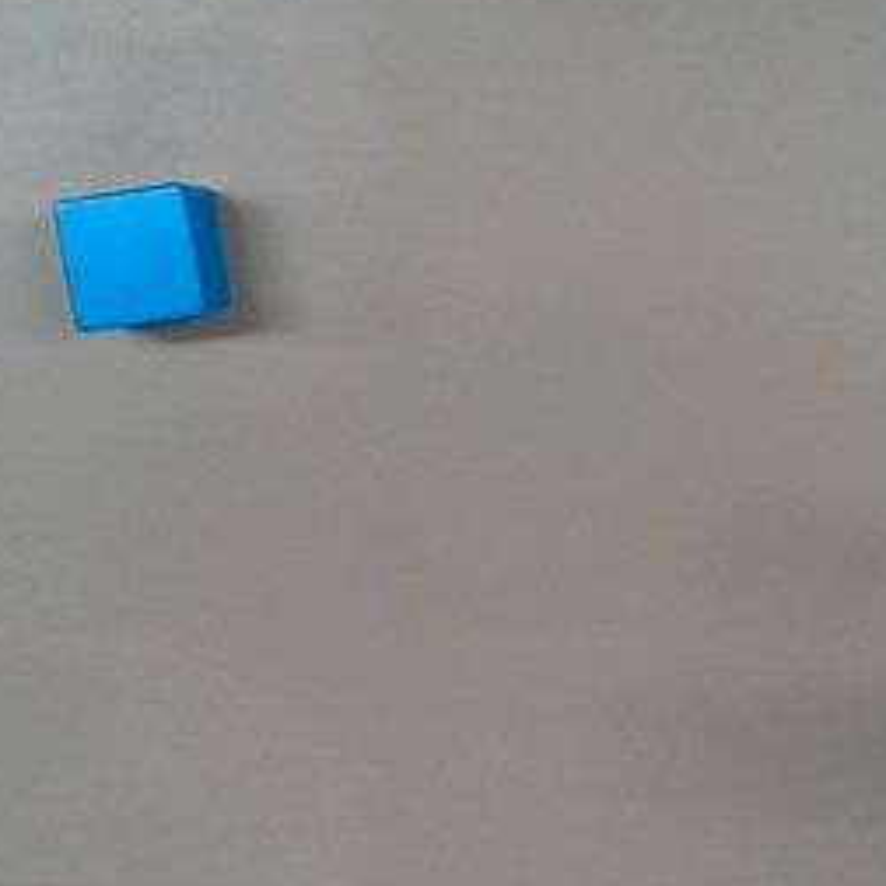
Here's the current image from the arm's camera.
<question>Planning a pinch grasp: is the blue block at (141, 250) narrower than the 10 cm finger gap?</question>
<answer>yes</answer>
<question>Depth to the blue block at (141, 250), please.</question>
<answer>50.1 cm</answer>
